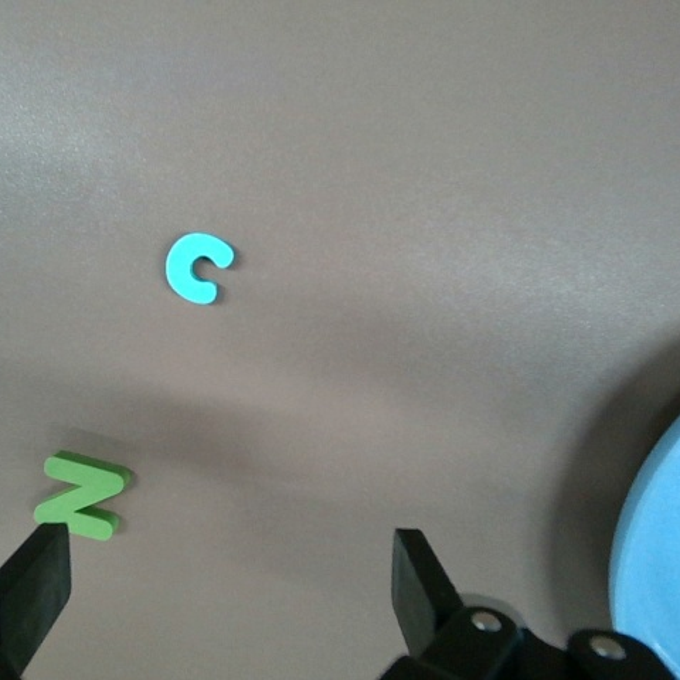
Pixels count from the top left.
To keep clear of the green zigzag letter at (99, 480), should the operator jog the gripper to the right or left, as seen in the camera image?
A: left
B: right
B
To put the blue plate at (663, 556) at the image centre by sliding the object itself, should it move right or left?
A: right
B: left
B
Would cropping away the left half of the photo leave the part of the blue plate at (663, 556) in it?
A: yes
B: no
A
To get the green zigzag letter at (99, 480) out of the picture by the longest sideways route, do I slide it left or right?
A: right
B: left
A
